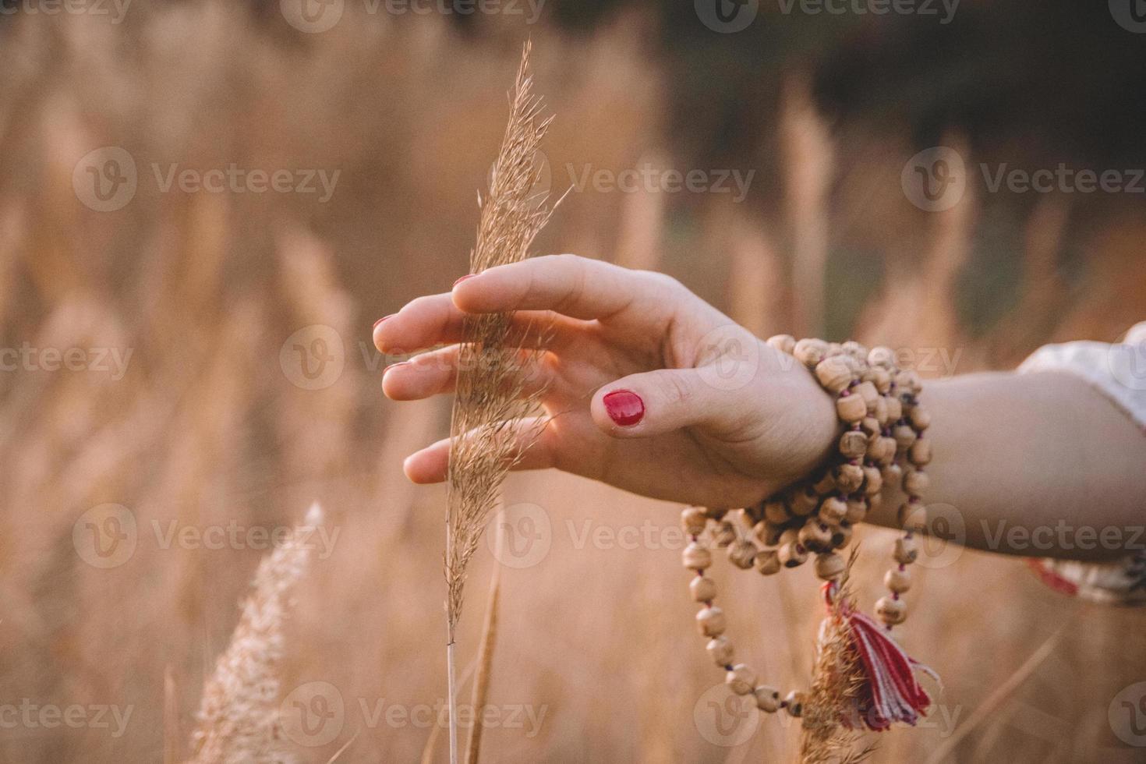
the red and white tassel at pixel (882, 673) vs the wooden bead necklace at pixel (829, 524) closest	The red and white tassel
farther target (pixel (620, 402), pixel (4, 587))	Pixel (4, 587)
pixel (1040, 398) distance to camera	47.0 centimeters
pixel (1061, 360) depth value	49.2 centimeters
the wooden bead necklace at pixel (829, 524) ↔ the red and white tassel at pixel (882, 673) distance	7.4 centimeters
